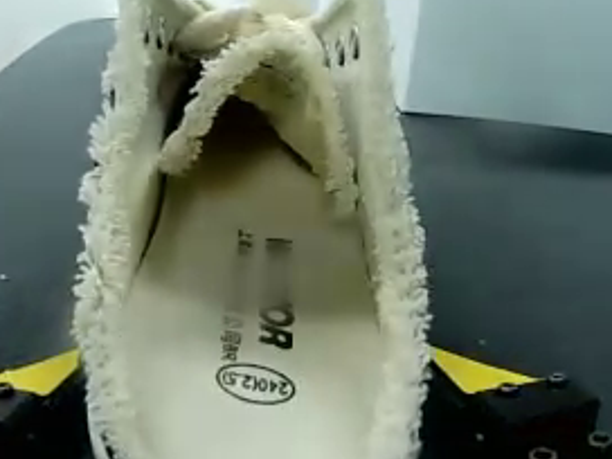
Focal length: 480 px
Input: Is the distance from the camera to the printed insole @ <262, 307> greater than the distance to the surface at <113, 273>? (yes/no)
Output: Yes
Input: Of the surface at <604, 426> and the surface at <552, 208>, which is a longer way from the camera?
Output: surface at <552, 208>
Input: hey which is further back, the surface at <50, 331> or the surface at <408, 356>
Output: surface at <50, 331>
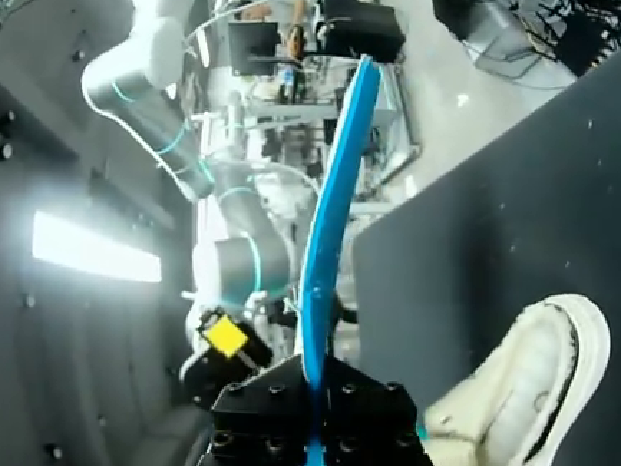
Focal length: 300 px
Input: Is the distance from the camera to the shoe @ <518, 396> greater than the distance to the surface at <147, 172>? (yes/no)
Output: No
Input: Of the insole @ <336, 205> and the surface at <439, 362>, which is a longer way from the camera?
Output: surface at <439, 362>
Input: hey which is further back, the surface at <79, 354> or the surface at <211, 119>
Output: surface at <79, 354>
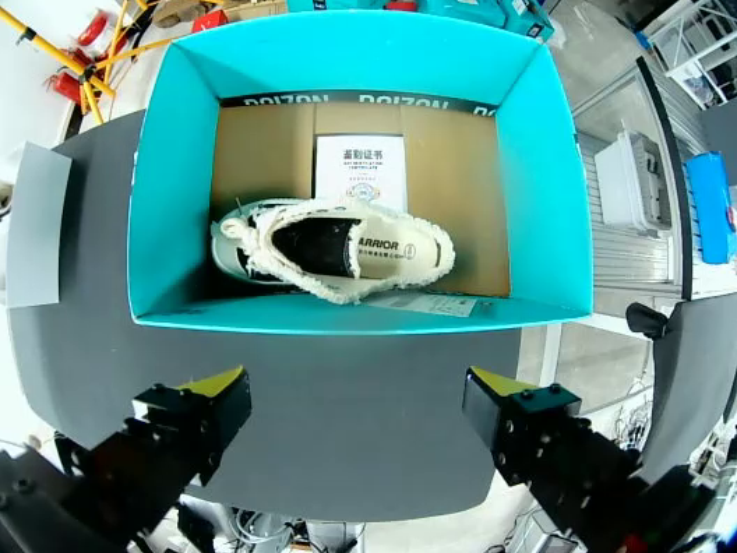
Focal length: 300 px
Input: Is the distance from the camera to the surface at <561, 130> greater than the distance to the surface at <472, 475>? (yes/no)
Output: No
Input: hey which is further back, the surface at <198, 324> or the surface at <429, 423>
Output: surface at <429, 423>
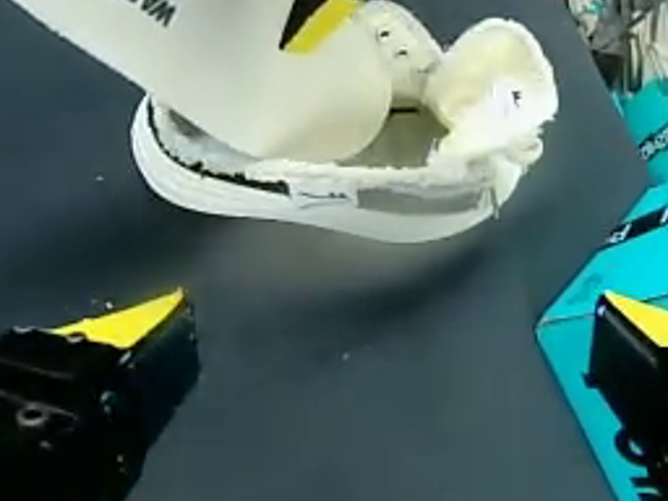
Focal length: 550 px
Input: Is the distance from the camera to the surface at <147, 155> greater than the distance to the surface at <596, 249>? (yes/no)
Output: No
Input: hey which is further back, the surface at <630, 63> or the surface at <314, 183>
Output: surface at <630, 63>
